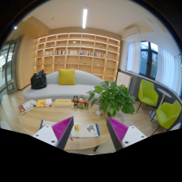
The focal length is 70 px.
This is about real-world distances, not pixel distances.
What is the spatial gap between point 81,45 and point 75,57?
0.59 meters

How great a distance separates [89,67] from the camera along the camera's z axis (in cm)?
304.7

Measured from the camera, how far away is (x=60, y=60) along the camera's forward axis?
267.3 centimetres

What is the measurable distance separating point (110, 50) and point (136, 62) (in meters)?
1.22

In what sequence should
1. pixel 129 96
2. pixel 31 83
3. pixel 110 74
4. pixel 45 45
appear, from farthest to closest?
1. pixel 110 74
2. pixel 45 45
3. pixel 31 83
4. pixel 129 96

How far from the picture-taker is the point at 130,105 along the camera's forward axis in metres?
0.54

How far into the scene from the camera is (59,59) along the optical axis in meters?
2.65

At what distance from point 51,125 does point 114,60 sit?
3.26 meters

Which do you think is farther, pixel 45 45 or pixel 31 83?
pixel 45 45

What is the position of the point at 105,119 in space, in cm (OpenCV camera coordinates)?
(14.0, 28.1, 66.0)

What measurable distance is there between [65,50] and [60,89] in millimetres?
2173

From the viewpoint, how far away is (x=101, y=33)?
7.032 feet

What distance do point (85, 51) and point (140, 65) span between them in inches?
95.26

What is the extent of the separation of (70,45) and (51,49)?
0.91m

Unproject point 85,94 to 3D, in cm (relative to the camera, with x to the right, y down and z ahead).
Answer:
(-9.4, 6.7, 123.3)

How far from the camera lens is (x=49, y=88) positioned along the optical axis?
1268 millimetres

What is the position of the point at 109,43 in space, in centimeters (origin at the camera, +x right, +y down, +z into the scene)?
(78.2, -203.7, 249.2)

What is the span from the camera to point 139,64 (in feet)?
6.94

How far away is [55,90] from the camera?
1210 mm

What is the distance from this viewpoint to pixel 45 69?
264.8 cm

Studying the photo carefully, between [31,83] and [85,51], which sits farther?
[85,51]

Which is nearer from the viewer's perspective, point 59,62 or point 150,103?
point 150,103

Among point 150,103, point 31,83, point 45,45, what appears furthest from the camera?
point 45,45
